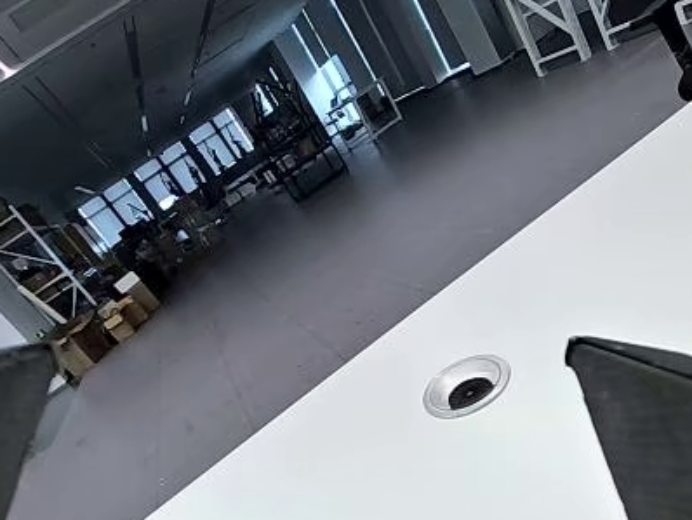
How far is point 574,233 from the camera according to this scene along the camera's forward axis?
0.461 meters

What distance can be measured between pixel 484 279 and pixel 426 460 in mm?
216

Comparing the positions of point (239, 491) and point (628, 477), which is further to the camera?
point (239, 491)

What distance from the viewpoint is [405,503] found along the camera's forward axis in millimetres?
286

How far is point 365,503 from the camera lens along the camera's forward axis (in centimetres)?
30.4

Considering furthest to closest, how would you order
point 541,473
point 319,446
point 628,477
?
point 319,446, point 541,473, point 628,477

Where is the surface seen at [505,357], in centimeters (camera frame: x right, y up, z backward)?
(11.1, -6.7, -35.9)

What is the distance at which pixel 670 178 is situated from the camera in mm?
455

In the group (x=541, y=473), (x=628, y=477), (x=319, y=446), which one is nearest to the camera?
(x=628, y=477)

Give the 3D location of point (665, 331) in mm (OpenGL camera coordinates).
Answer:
(181, -41, -296)

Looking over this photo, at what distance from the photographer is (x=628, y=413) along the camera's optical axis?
76 mm

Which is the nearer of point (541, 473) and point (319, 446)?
point (541, 473)

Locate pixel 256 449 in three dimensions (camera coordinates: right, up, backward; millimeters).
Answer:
(-78, -163, -435)

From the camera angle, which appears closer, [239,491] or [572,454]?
[572,454]

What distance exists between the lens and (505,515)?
0.242 m

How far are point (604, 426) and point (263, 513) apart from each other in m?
0.324

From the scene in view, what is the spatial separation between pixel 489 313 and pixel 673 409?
1.197 feet

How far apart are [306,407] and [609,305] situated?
0.836 feet

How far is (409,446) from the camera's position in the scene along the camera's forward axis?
0.329m

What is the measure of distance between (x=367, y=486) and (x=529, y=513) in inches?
4.39

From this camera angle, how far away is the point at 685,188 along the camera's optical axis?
0.425 metres

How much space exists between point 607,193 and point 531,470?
32.0 centimetres

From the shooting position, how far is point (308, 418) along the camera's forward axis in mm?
434
